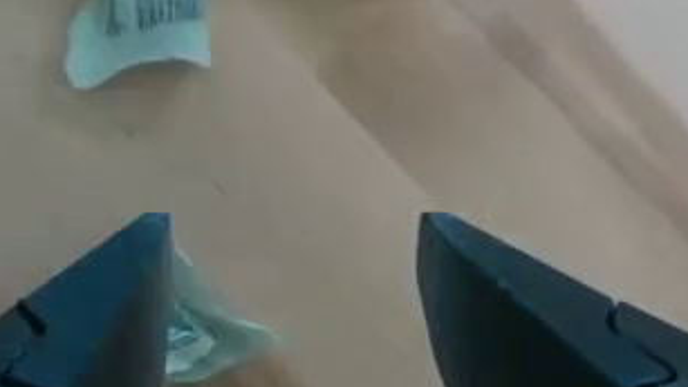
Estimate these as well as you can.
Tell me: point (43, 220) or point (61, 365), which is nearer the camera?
point (61, 365)
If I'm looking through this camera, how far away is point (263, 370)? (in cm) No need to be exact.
14 cm
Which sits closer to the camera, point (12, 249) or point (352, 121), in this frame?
point (12, 249)
